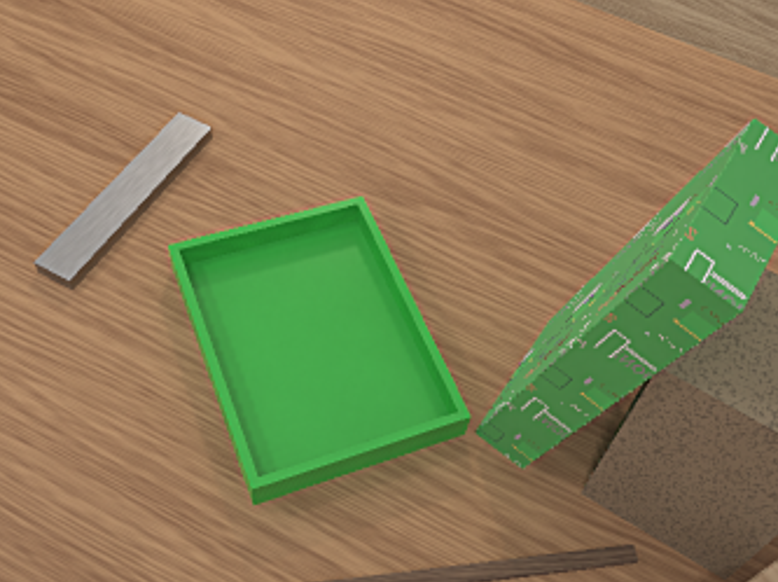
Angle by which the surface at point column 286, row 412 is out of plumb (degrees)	90
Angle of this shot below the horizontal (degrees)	55
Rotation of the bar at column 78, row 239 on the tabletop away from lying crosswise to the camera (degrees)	62
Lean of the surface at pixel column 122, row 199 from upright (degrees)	89
